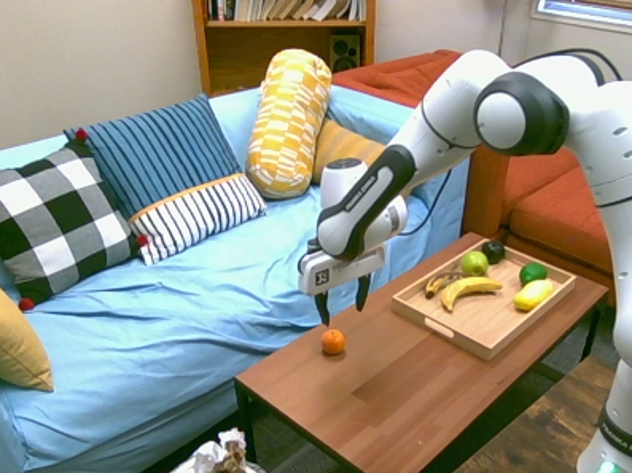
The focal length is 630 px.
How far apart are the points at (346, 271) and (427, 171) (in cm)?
36.7
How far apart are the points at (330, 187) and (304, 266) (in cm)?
16.5
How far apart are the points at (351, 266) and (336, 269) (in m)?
0.035
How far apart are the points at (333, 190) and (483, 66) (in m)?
0.381
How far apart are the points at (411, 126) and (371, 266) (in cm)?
41.4
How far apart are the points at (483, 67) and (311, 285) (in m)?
0.540
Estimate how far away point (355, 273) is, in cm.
129.3
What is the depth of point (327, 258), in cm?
122.7
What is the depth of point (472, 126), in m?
0.896
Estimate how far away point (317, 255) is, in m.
1.226
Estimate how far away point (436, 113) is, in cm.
90.5
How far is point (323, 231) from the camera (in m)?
1.076
